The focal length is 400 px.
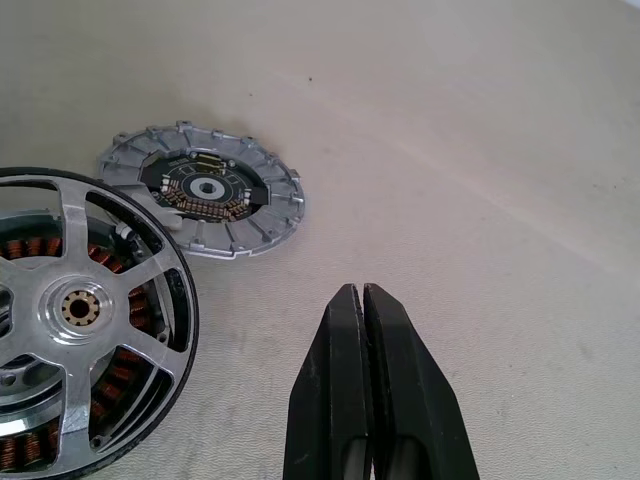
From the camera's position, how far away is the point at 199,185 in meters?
0.185

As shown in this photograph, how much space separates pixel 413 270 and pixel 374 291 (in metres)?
0.118

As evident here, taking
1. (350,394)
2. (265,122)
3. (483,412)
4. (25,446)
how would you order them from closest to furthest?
1. (350,394)
2. (25,446)
3. (483,412)
4. (265,122)

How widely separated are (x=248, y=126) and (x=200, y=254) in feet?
0.344

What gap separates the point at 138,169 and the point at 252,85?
0.358 ft

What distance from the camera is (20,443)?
0.114 meters

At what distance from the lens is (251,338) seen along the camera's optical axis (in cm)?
16.6

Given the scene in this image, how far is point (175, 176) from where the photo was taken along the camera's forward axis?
0.184m

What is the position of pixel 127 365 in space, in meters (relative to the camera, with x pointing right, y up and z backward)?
(-0.062, -0.042, -0.129)

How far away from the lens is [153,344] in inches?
5.01

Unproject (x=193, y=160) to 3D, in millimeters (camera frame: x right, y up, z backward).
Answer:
(-61, 39, -196)

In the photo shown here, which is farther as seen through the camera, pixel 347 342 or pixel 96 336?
pixel 96 336

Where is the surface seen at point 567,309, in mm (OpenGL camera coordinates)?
(139, -39, -215)

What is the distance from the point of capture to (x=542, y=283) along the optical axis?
22.1 centimetres

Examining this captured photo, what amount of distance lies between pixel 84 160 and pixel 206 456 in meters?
0.148

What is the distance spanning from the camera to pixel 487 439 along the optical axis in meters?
0.167

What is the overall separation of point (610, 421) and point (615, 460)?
1.7cm

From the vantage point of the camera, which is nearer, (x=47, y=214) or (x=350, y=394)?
(x=350, y=394)

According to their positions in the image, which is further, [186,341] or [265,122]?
[265,122]

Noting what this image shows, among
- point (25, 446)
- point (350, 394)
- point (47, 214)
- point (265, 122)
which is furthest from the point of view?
point (265, 122)

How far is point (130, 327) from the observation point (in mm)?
124

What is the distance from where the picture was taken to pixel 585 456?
6.77 inches
